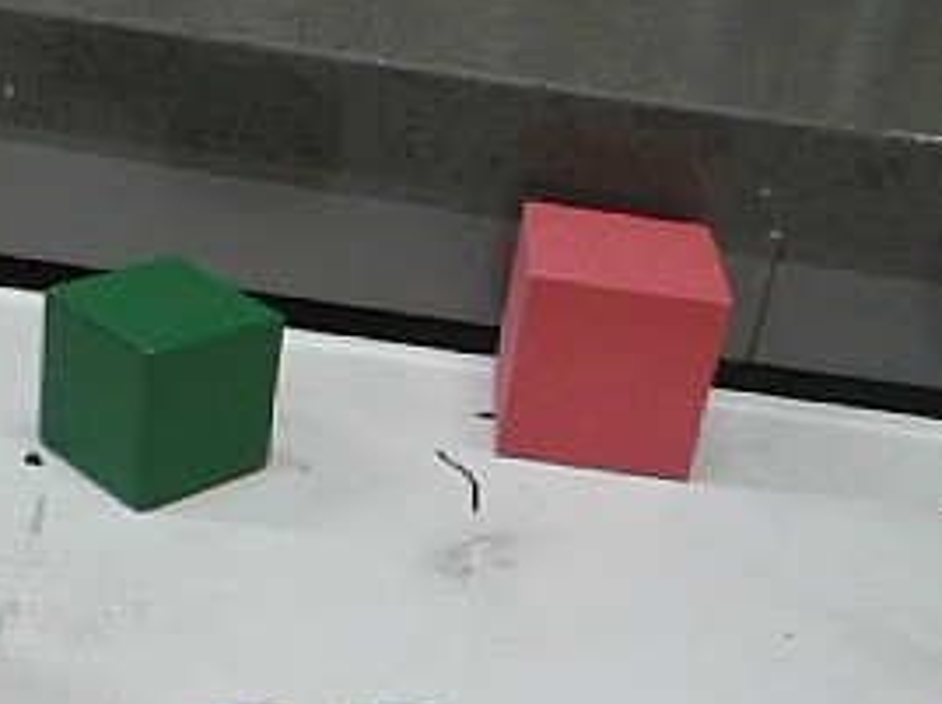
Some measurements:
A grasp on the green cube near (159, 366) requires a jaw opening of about 6 cm.
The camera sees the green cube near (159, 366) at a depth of 44 cm.
